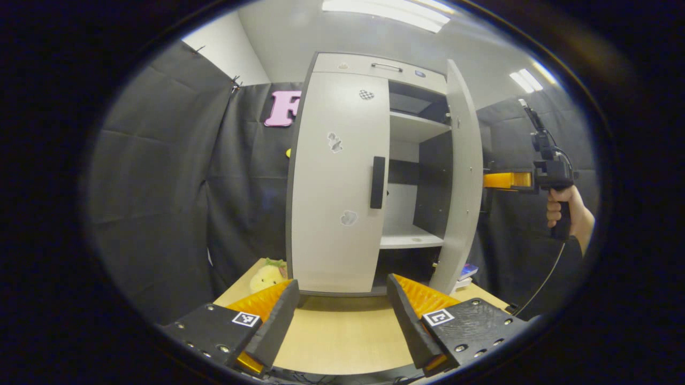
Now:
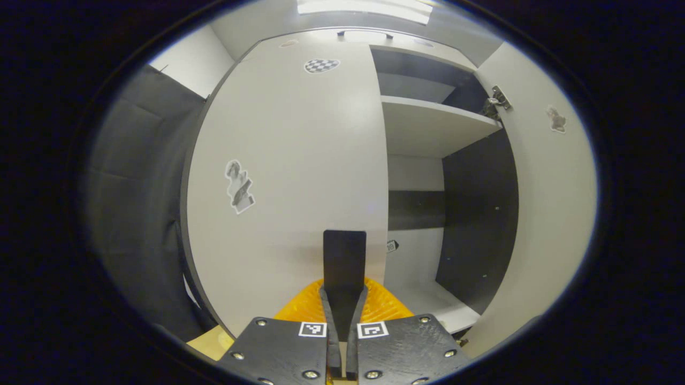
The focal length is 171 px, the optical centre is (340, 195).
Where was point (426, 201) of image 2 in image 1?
[406, 172]
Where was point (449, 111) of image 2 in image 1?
[424, 121]
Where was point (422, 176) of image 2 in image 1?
[405, 155]
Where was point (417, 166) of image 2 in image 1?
[402, 147]
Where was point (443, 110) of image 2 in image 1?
[421, 121]
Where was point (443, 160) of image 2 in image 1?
[419, 144]
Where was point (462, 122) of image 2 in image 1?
[431, 124]
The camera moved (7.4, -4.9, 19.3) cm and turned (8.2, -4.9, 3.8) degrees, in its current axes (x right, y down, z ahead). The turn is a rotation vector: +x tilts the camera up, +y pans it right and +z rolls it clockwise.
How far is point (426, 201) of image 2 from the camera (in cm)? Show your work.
Same point in image 1: (406, 172)
Lens distortion: too large to triangulate
Depth ≈ 41.6 cm
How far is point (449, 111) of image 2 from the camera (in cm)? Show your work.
Same point in image 1: (424, 121)
Lens distortion: too large to triangulate
Depth ≈ 18.0 cm
